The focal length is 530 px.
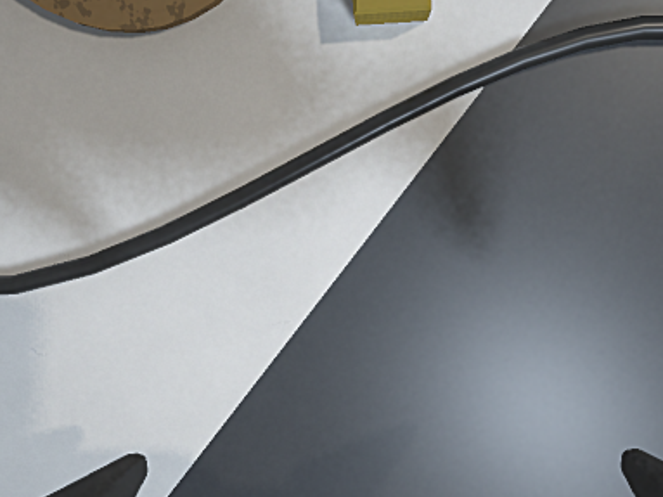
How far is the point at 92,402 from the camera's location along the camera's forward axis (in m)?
0.18

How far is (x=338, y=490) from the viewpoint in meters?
0.18

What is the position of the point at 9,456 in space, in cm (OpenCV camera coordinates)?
(-11.0, 7.3, 19.1)

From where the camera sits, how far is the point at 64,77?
0.537 ft

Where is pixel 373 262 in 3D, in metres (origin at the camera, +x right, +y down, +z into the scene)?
(0.014, 0.005, 0.166)

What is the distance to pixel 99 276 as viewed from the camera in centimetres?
17.5

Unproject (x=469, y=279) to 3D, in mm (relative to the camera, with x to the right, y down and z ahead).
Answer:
(45, 10, 164)

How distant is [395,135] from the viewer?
15.8 centimetres

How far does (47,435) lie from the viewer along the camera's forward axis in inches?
7.40

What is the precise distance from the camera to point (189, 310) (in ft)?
0.57

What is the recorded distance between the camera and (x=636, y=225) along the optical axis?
156 mm

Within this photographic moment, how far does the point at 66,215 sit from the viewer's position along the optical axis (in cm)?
17.2
